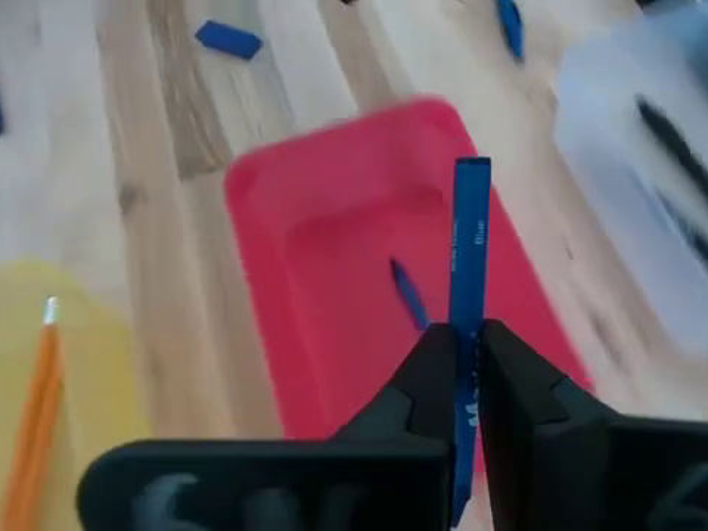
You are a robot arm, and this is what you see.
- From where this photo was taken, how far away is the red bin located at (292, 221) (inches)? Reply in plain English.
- The red bin located at (292, 221) appears at a camera distance of 11.4 inches.
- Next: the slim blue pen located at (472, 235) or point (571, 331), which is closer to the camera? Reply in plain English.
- Comparing how far the slim blue pen located at (472, 235) and point (571, 331) are from the camera, the nearer is the slim blue pen located at (472, 235).
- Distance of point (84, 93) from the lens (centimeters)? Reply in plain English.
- From the lens, point (84, 93) is about 37.0 centimeters away.
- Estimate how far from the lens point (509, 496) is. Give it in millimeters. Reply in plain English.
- The z-distance from the camera to point (509, 496) is 73 millimeters.
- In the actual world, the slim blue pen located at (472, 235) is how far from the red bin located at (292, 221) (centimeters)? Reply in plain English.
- Measured point to point, the slim blue pen located at (472, 235) and the red bin located at (292, 221) are 20.7 centimeters apart.
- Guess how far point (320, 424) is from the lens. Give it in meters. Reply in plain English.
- Point (320, 424) lies at roughly 0.237 meters from the camera.
